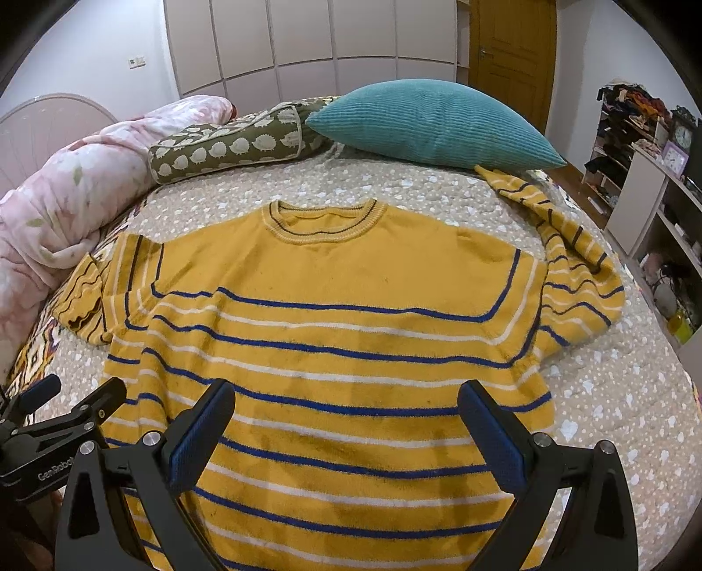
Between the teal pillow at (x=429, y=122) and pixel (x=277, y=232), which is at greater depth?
teal pillow at (x=429, y=122)
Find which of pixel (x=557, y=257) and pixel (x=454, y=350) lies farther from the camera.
pixel (x=557, y=257)
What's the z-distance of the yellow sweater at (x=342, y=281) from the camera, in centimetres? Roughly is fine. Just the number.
23
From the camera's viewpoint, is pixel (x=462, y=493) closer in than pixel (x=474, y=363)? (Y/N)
Y
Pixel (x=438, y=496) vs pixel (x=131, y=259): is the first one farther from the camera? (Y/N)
N
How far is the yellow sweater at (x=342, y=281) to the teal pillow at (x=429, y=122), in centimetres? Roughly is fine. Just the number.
31
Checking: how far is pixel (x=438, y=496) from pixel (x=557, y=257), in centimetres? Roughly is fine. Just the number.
26
